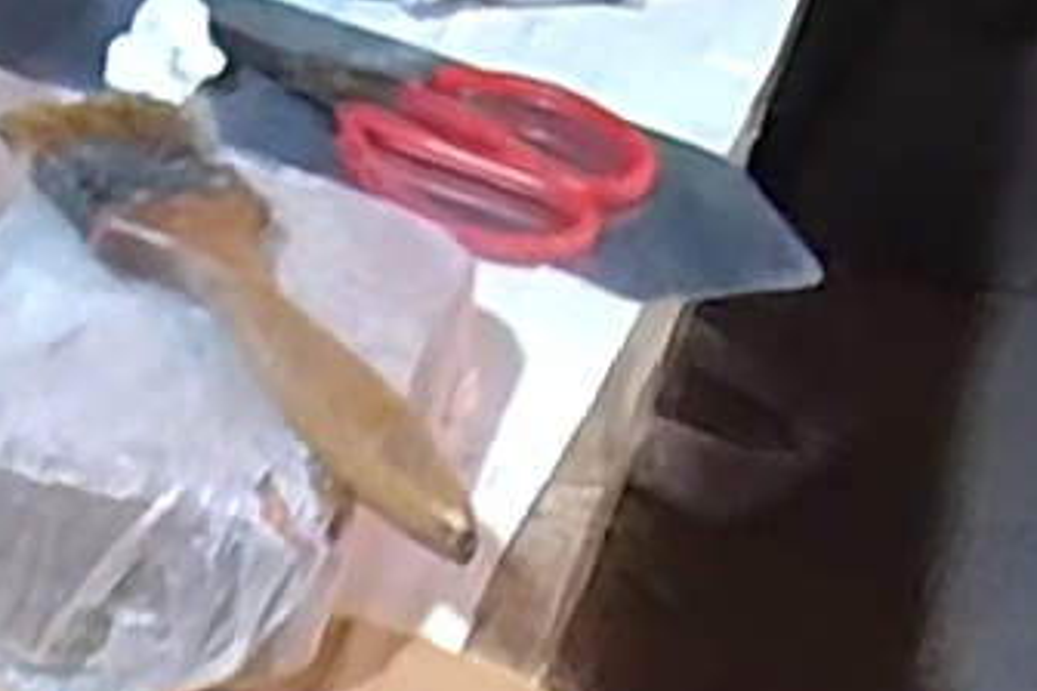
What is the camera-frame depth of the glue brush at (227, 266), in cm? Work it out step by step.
Edges: (40, 101), (471, 559)
Physical span across the view ≈ 14.4 cm
Apparent span = √((471 − 40)² + (559 − 101)²) = 629 px
Focal length ≈ 1910 px
Distance = focal length × physical span ÷ apparent span = 1910 × 14.4 ÷ 629 = 43.7 cm
